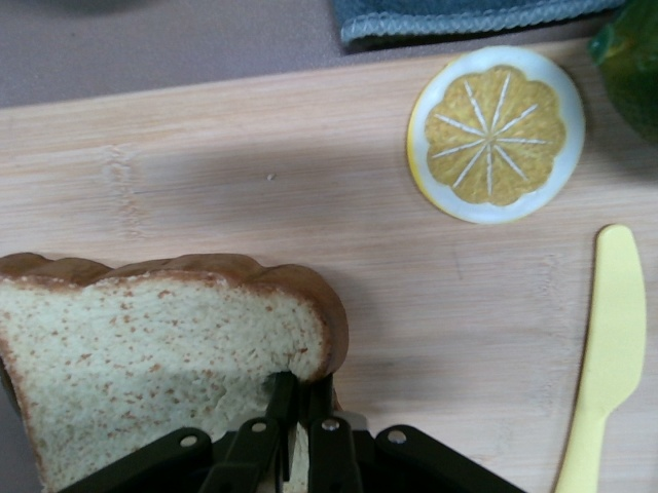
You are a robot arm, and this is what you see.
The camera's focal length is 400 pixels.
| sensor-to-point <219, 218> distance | 15.3 centimetres |
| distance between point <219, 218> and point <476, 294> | 10.4 centimetres |
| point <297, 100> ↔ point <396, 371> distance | 11.5 centimetres |
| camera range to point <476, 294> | 15.6 centimetres |
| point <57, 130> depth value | 14.7 centimetres |
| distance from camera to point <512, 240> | 14.8 centimetres |
